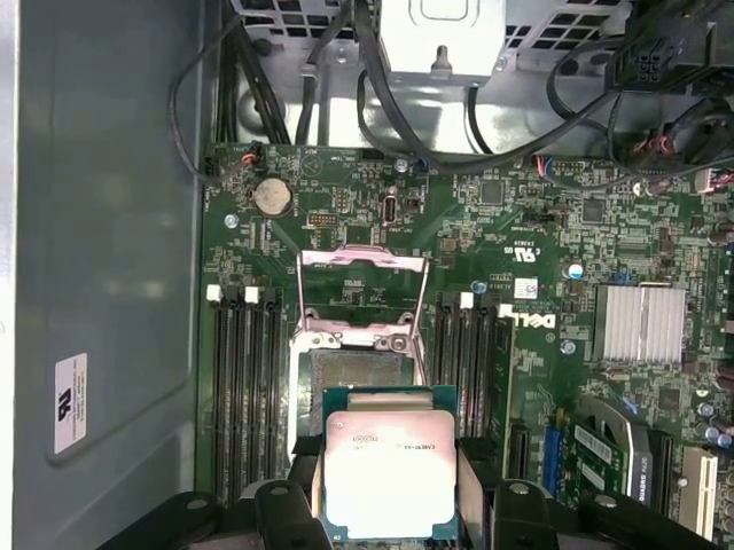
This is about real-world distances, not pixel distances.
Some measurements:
The distance of pixel (525, 379) from pixel (169, 323) is about 200 mm.
The distance of pixel (608, 33) from pixel (610, 259) is about 123 mm.
The distance of pixel (684, 116) from pixel (279, 256) is about 234 mm.
Looking through the camera, pixel (279, 256) is about 262 mm away.
From the viewpoint of this photo, pixel (525, 379) is 265 mm away.
The camera sees pixel (608, 33) at a depth of 241 mm.
The distance from the camera to pixel (169, 323) comes out to 230 mm.
